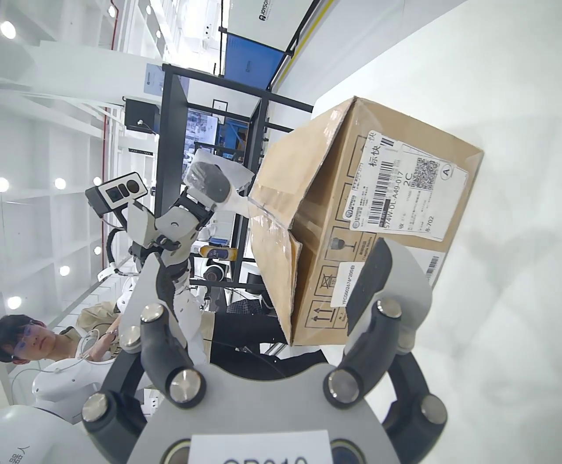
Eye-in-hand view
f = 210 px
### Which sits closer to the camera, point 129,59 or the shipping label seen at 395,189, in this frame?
shipping label seen at 395,189

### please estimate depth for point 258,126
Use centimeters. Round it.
78

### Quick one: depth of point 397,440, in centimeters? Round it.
6

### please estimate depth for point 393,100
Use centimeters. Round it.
33

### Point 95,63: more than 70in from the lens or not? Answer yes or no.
yes

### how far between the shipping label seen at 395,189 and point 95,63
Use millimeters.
4265

